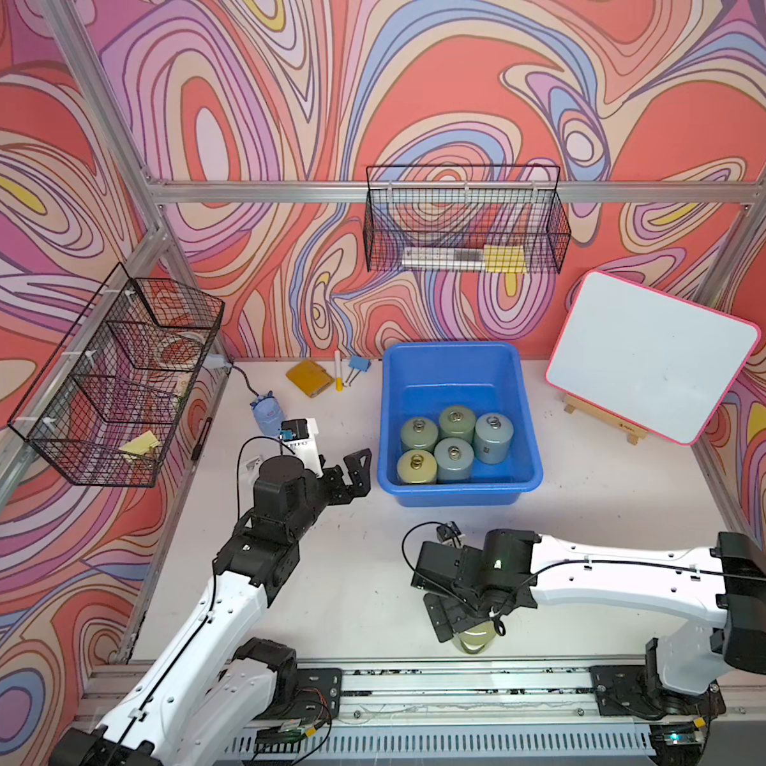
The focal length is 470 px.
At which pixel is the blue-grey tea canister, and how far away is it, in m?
(454, 457), 0.927 m
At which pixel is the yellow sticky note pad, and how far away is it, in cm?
(311, 379), 117.5 cm
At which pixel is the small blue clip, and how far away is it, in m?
(357, 363), 1.214 m
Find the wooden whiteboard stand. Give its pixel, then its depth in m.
(572, 404), 1.080 m
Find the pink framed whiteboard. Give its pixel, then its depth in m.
(666, 375), 0.970 m
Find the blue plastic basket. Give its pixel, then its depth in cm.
(418, 380), 114.8 cm
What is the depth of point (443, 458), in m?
0.930
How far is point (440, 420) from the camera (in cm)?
99.7
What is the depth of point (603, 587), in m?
0.463
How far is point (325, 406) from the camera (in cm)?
115.4
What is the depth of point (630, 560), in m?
0.454
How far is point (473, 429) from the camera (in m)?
0.982
